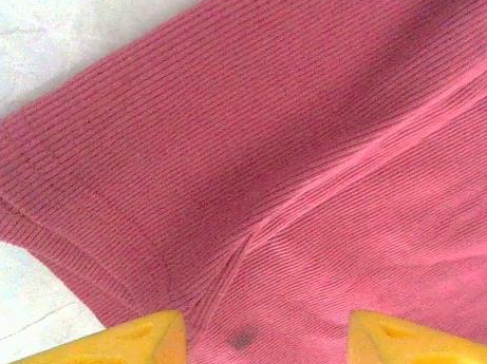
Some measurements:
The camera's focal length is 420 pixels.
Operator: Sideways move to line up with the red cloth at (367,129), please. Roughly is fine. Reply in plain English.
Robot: The lateral move that lines the hand up with the red cloth is 31 mm right.
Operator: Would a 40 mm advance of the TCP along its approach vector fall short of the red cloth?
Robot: yes
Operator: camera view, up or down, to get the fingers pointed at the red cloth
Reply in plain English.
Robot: The gripper, to aim squarely at the red cloth, must move in the image up.
